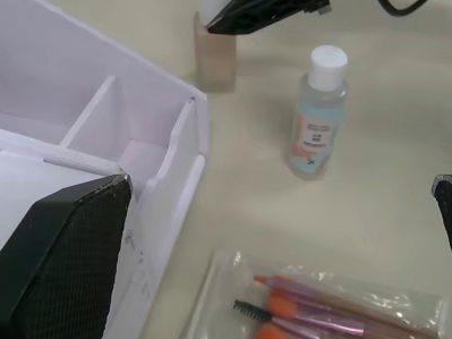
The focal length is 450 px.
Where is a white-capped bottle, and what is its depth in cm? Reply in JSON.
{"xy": [323, 87], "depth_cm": 28.2}
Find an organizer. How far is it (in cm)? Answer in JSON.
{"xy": [13, 104], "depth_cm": 32.3}
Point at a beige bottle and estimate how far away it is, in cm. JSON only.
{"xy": [214, 49], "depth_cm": 36.1}
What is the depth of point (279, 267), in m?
0.29
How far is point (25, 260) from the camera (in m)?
0.06
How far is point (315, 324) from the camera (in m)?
0.26
